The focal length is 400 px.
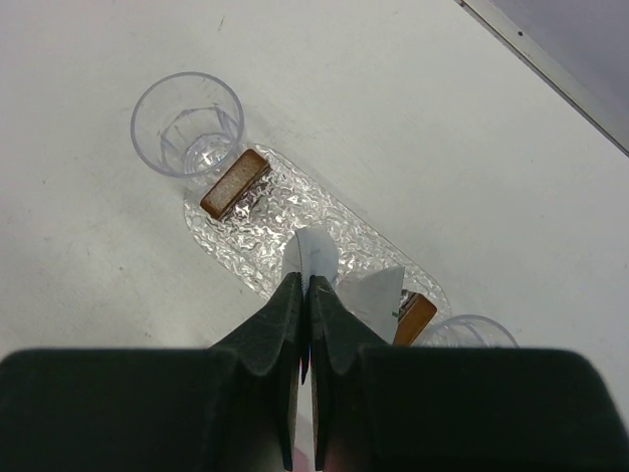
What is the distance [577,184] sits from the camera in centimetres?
40.3

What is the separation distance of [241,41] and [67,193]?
223 mm

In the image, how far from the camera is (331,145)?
389 mm

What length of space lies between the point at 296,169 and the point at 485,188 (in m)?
0.19

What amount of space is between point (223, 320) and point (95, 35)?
306mm

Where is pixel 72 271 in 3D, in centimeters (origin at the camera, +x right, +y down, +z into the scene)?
(-22.4, 3.3, 36.2)

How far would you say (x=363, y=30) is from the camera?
403mm

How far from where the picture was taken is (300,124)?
1.277 ft

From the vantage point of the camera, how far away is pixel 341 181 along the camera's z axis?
1.269 ft

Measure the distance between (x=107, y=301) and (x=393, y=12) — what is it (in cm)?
40.3

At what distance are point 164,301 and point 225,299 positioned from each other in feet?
0.18

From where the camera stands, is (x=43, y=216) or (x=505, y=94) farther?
(x=505, y=94)

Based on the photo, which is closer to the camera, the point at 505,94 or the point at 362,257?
the point at 362,257

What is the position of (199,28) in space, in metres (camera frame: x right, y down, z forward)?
(-0.115, -0.208, 0.391)

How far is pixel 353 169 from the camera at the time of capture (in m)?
0.39

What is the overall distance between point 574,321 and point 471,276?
0.372ft

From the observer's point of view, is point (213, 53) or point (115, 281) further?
point (213, 53)

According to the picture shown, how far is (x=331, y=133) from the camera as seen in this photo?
0.39 m

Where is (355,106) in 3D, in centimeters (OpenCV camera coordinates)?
(4.1, -12.9, 39.5)

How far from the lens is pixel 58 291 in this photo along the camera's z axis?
36.0cm

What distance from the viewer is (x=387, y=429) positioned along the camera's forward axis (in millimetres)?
31
